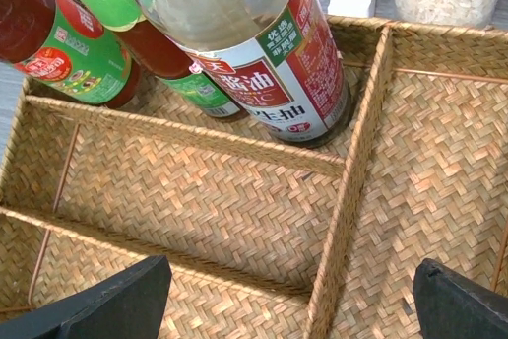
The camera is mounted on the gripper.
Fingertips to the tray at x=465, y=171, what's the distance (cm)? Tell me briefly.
17.9 cm, roughly.
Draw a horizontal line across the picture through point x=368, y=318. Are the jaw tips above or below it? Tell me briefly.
The jaw tips appear above point x=368, y=318 in the picture.
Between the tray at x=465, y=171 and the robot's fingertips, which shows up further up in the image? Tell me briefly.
The tray at x=465, y=171 is further up in the image.
